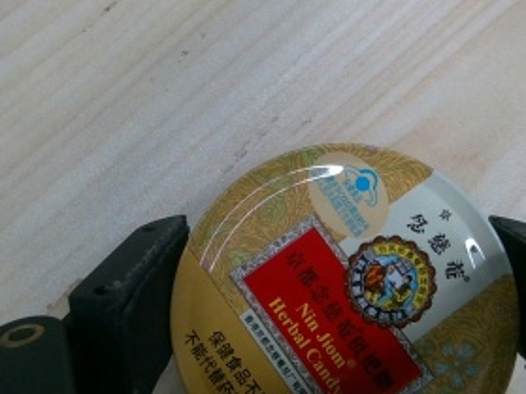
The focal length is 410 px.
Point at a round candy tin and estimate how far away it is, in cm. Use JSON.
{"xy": [345, 313], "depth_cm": 7.2}
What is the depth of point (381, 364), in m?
0.071
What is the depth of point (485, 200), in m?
0.111
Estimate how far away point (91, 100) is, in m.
0.114
